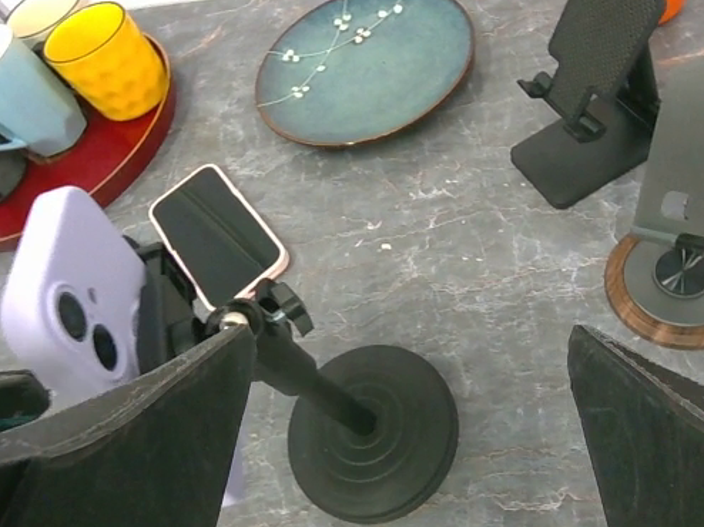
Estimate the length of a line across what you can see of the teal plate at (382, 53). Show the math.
Actual size ~ 20.8 cm
Edge pixels: (261, 112), (467, 17)
Apparent size = sqrt((467 - 261)**2 + (112 - 17)**2) = 227 px
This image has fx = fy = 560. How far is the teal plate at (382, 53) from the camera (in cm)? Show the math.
Distance = focal length * actual size / apparent size = 560 * 20.8 / 227 = 51.3 cm
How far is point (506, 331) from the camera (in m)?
0.377
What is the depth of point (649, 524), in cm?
10.0
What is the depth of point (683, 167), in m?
0.298
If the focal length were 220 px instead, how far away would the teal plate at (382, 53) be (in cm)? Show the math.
Distance = focal length * actual size / apparent size = 220 * 20.8 / 227 = 20.2 cm
